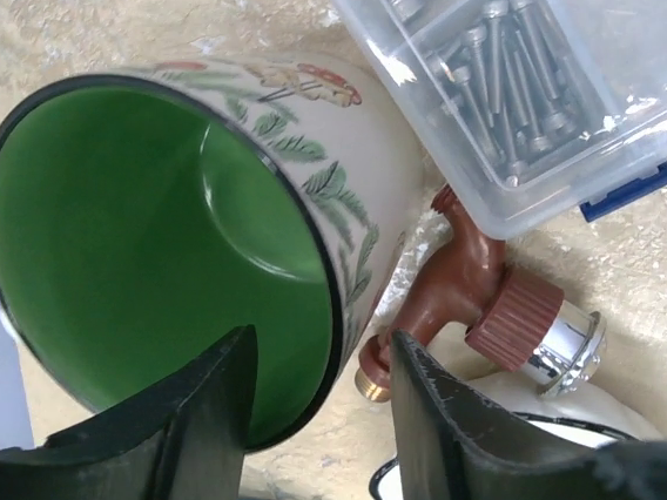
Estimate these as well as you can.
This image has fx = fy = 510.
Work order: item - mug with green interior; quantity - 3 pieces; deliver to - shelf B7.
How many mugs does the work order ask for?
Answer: The work order asks for 3 pieces.
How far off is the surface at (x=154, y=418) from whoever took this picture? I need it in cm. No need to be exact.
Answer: 8 centimeters
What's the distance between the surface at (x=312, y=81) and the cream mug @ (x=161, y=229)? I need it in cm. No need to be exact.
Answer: 9 centimeters
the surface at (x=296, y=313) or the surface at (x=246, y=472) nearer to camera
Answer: the surface at (x=296, y=313)
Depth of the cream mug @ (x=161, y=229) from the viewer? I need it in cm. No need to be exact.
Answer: 19 centimeters
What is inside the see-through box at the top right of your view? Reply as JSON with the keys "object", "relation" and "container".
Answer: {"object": "metal screws", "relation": "in", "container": "see-through box"}
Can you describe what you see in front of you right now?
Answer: I see a large mug with a green inside, a dark rim and a plant pattern on its pale outside, lying between my gripper fingers. To its right are a clear box of screws and a brown tap, with part of a white, dark-rimmed object at the bottom right. Everything is on a mottled beige surface.
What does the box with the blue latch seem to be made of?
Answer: Clear plastic
